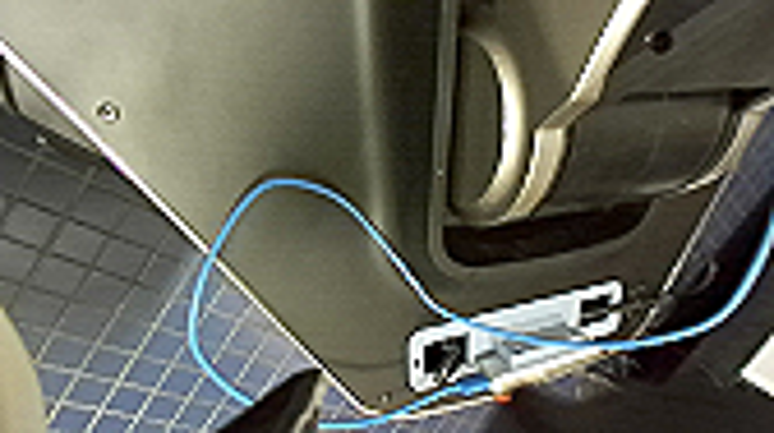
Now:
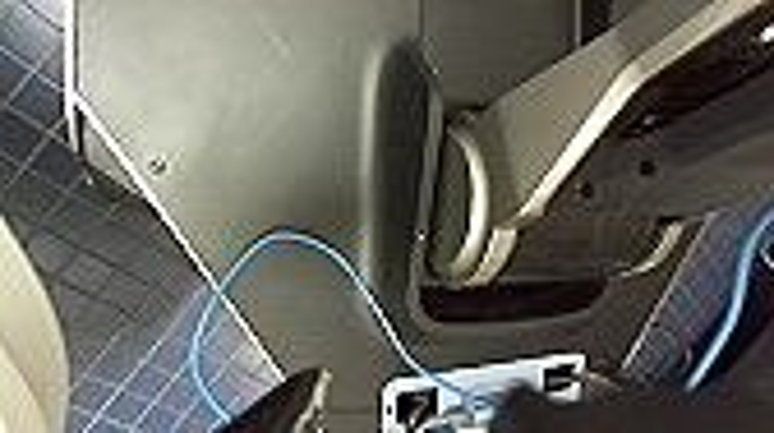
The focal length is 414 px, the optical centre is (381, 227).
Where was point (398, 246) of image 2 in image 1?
[414, 185]
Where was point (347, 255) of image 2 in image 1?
[355, 200]
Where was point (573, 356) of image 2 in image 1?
[610, 287]
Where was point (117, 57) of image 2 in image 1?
out of view
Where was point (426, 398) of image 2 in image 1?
[455, 346]
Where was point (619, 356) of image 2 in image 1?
[660, 280]
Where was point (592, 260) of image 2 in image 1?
[647, 179]
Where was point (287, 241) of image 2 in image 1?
[283, 190]
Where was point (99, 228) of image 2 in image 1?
[80, 194]
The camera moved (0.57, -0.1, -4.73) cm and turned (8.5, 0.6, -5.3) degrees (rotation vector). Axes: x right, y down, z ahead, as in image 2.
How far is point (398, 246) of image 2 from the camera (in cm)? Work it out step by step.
Match in image 1: (414, 185)
Lens distortion: small
With the camera's turn undone = (414, 185) rotated by (-8.5, -0.6, 5.3) degrees = (410, 250)
Disparity in x = 410 - 398 = 12 px
Pixels from centre = 410 - 381 = 29 px
Depth = (focal length * move right - pixels from centre * move ahead) / disparity = (414 * 0.57 - 29 * (-4.73)) / 12 = (235.98 - (-137.17)) / 12 = 373.15 / 12 = 31.1 cm
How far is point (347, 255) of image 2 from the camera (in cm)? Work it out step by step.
Match in image 1: (355, 200)
Lens distortion: small
With the camera's turn undone = (355, 200) rotated by (-8.5, -0.6, 5.3) degrees = (350, 259)
Disparity in y = 259 - 255 = 4 px, too small to triangulate
Estimated depth ≈ 31.8 cm
